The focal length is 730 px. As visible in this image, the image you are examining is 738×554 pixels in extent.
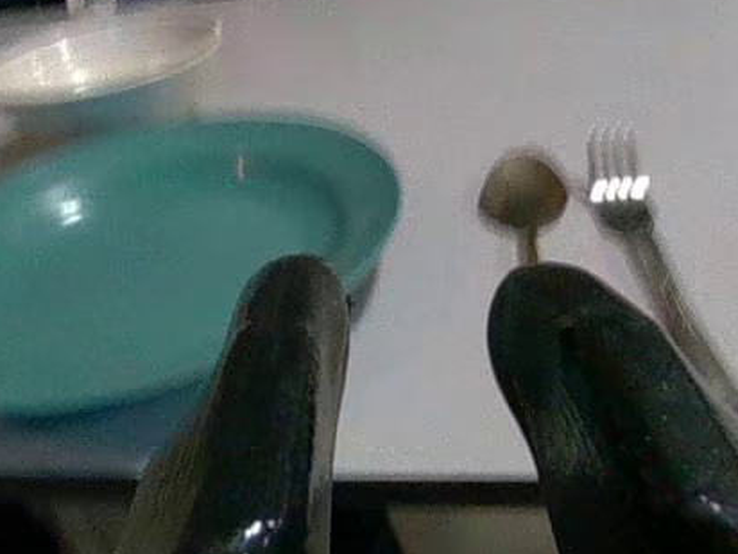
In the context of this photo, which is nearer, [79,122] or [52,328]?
[52,328]

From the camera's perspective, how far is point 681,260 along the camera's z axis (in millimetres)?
279

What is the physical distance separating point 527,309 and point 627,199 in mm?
242

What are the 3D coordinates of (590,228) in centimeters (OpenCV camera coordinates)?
(9.2, -2.0, 30.1)

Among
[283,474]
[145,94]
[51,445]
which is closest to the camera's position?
[283,474]

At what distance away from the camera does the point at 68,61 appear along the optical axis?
479 mm

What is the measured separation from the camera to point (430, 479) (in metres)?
0.22

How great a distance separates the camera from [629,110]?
37.7 cm

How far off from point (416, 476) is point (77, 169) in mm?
251

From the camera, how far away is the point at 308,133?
348mm

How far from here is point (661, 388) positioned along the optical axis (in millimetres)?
68

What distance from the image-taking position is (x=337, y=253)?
0.28 metres

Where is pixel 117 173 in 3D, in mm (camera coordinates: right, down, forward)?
(-131, -54, 373)

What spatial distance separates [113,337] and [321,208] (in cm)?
10.1

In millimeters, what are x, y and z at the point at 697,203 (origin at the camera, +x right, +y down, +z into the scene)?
(138, -31, 304)

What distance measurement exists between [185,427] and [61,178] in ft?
1.10

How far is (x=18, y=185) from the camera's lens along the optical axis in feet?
1.18

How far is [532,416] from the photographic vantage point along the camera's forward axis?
89 millimetres

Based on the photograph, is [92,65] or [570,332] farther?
[92,65]

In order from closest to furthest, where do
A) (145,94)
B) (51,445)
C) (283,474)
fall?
(283,474) < (51,445) < (145,94)

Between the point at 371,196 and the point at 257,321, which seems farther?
the point at 371,196

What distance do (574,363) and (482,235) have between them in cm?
23.5
